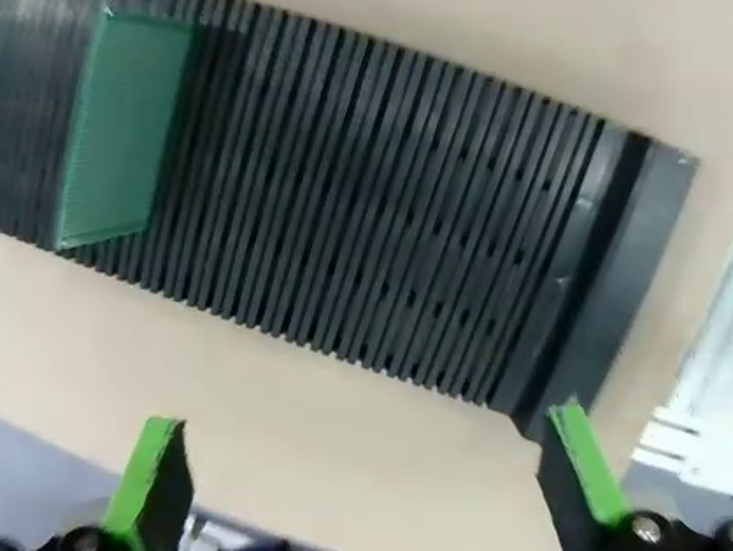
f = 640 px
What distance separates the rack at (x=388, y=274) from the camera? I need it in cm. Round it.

35 centimeters.

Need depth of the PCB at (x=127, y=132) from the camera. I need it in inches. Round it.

12 inches.

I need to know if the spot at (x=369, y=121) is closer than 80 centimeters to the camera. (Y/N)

Y.

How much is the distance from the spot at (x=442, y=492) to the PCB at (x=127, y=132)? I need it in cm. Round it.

30 centimeters.

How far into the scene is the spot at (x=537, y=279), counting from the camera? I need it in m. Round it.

0.34 meters.

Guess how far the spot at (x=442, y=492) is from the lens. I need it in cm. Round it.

41 centimeters.

